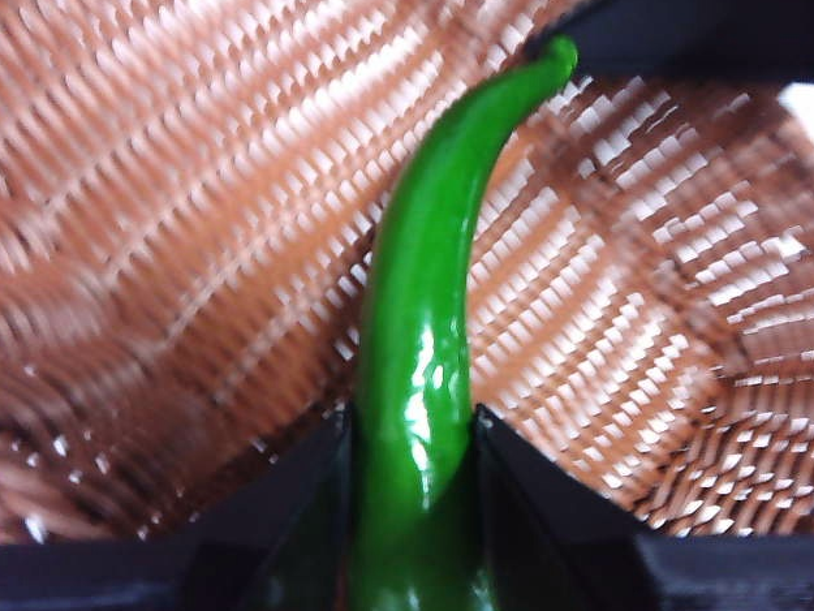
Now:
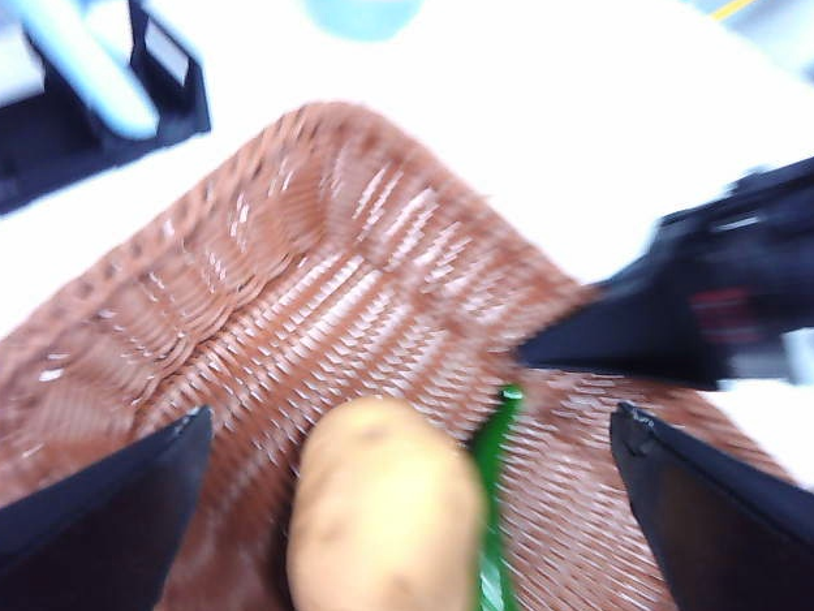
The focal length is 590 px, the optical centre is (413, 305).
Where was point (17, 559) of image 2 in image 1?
on the gripper
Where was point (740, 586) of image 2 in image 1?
on the gripper
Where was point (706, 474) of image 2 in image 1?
on the gripper
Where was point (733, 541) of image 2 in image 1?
on the gripper
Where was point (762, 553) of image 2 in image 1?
on the gripper
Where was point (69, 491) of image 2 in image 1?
on the gripper
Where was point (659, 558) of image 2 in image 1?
on the gripper
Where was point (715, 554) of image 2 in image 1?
on the gripper
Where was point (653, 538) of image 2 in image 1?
on the gripper
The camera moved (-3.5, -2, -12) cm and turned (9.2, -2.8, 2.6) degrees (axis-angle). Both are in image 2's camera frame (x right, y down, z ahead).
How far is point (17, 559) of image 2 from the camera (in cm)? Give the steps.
Same point in image 1: it moves with the camera, so can't triangulate
Estimated depth: about 7.2 cm
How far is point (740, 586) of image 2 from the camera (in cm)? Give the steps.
Same point in image 1: it moves with the camera, so can't triangulate
Estimated depth: about 8.4 cm
